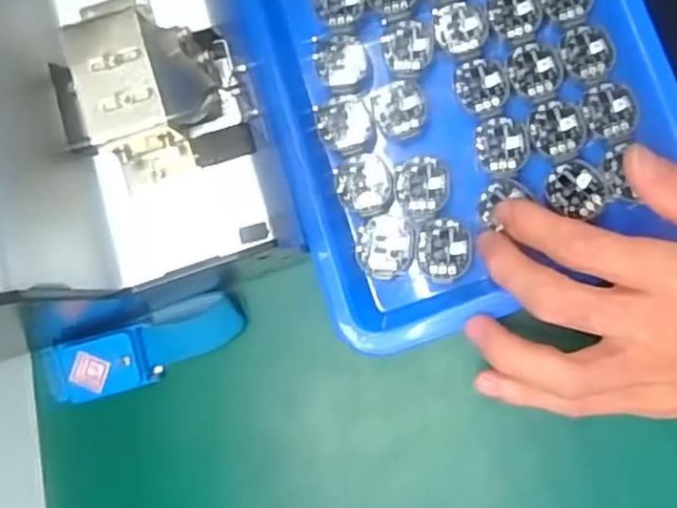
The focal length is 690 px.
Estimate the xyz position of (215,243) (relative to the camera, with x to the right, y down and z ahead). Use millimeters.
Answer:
(-41, -5, 251)

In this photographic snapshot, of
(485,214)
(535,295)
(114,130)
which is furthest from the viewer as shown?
(485,214)

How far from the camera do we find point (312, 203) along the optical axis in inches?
12.00

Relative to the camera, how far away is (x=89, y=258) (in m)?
0.251

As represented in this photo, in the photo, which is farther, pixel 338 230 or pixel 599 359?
pixel 338 230

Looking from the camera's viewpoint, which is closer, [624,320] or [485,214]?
[624,320]

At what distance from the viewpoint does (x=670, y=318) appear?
9.67 inches

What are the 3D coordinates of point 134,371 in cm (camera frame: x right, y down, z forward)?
(-8.4, 4.8, 32.4)

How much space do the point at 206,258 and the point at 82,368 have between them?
0.105 metres

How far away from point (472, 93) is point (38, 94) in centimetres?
17.2

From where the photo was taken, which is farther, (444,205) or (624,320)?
(444,205)

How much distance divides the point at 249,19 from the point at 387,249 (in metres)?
0.121

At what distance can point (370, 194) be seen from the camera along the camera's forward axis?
31.0cm

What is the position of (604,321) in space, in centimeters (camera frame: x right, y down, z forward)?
(10.0, 2.5, 25.5)

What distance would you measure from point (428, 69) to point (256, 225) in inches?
4.64

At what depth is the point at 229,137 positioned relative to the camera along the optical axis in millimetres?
251

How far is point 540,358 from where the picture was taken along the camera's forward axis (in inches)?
10.29

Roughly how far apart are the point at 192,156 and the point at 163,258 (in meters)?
0.036

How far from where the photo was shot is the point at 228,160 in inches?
9.86

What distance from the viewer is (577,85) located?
29.6 centimetres

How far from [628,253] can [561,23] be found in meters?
0.116

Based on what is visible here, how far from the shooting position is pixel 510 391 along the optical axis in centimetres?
27.9

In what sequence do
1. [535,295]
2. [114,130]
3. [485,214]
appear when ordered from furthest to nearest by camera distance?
[485,214] → [535,295] → [114,130]
